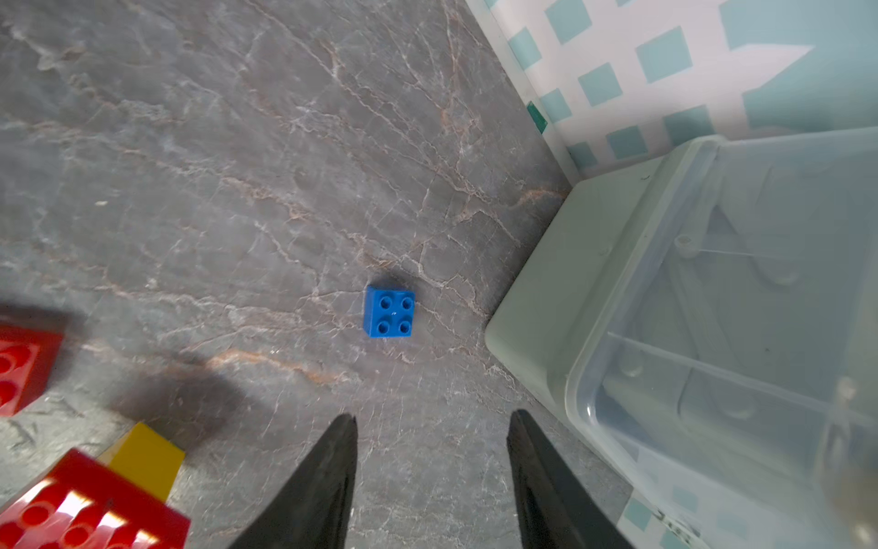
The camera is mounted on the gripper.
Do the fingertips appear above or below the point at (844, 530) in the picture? above
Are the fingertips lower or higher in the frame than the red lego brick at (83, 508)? higher
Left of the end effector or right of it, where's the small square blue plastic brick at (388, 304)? left
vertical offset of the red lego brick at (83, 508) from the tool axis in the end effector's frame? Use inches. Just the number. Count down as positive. 2.0
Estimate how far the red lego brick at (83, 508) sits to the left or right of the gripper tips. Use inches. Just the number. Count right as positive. -5.6
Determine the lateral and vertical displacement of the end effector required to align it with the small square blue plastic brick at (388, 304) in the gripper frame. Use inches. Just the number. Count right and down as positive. -1.3, 1.3
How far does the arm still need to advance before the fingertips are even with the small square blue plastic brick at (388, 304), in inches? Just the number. 4.8
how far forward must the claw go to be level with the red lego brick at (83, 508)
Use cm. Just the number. 0.7
